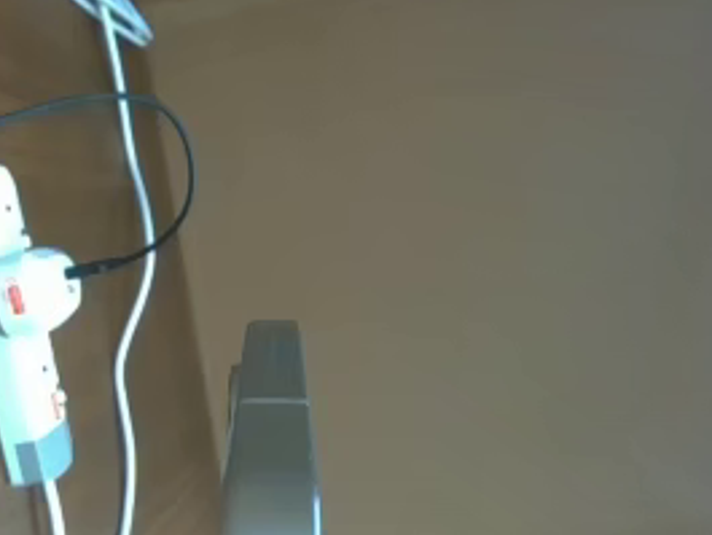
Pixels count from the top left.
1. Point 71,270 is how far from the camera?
About 52.7 centimeters.
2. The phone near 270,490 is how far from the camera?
About 7.6 centimeters.
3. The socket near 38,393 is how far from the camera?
About 53.4 centimeters.
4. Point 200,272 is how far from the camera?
About 93.6 centimeters.
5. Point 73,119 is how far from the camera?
About 71.3 centimeters.
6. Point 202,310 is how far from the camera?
About 94.0 centimeters.
